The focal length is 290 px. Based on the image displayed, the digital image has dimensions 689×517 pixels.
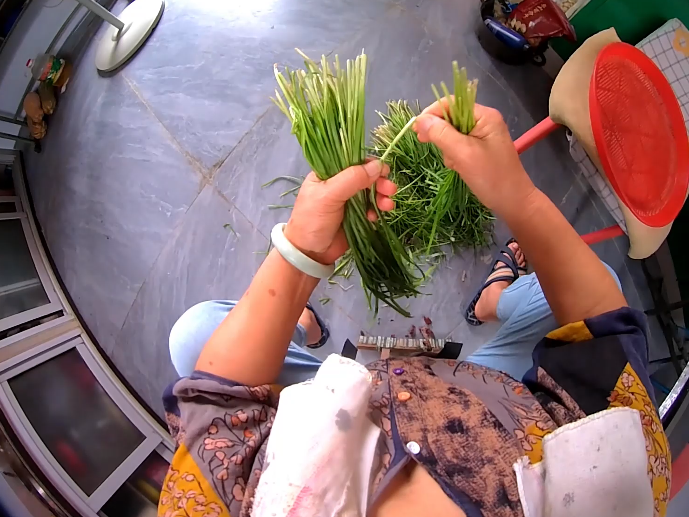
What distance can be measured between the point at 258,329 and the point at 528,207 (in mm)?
276

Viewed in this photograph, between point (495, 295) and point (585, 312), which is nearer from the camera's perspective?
point (585, 312)

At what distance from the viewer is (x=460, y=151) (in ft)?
0.688

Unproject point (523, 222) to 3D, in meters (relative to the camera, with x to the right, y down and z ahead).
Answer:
(0.163, -0.030, 0.221)

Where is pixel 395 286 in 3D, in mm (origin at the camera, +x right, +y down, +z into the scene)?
(64, 35, 354)

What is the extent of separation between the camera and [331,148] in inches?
9.77

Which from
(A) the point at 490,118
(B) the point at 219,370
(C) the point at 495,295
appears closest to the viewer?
(A) the point at 490,118

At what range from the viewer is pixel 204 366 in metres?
0.256

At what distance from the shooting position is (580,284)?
0.685ft

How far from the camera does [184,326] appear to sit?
1.031 feet

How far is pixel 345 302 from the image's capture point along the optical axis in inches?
29.63

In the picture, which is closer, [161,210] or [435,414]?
[435,414]

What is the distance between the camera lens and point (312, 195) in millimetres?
255

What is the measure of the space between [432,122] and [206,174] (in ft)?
2.328

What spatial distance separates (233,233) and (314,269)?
553 mm

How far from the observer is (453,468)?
0.519ft

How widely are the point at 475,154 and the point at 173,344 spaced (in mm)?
393

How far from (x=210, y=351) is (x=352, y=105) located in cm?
27.7

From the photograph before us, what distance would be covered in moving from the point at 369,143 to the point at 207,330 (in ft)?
1.899

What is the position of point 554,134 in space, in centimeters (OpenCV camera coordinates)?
(65.2, -37.6, 64.8)

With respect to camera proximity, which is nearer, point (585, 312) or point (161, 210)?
point (585, 312)

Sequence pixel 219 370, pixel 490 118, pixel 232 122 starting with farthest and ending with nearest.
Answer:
pixel 232 122, pixel 219 370, pixel 490 118

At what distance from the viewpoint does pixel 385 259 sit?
0.318 meters
